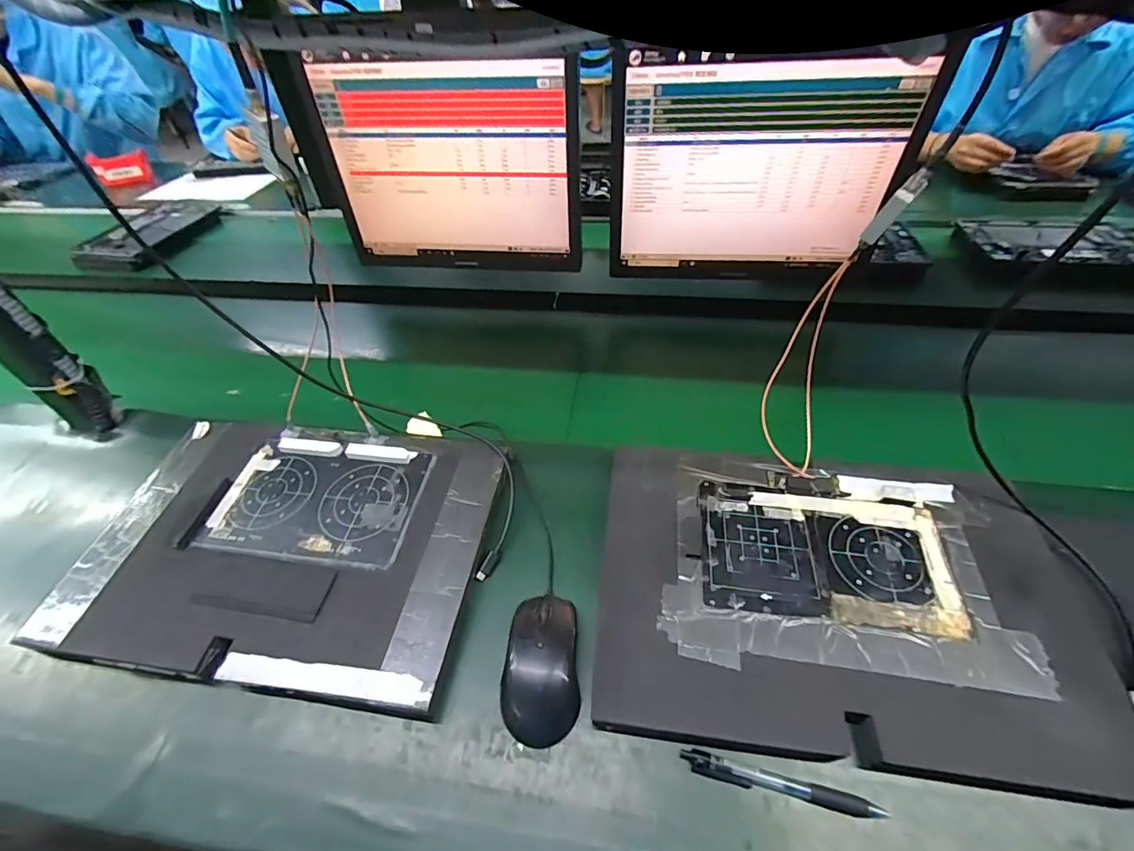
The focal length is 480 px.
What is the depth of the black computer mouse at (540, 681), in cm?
39.4
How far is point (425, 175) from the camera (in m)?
0.66
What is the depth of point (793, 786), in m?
0.34
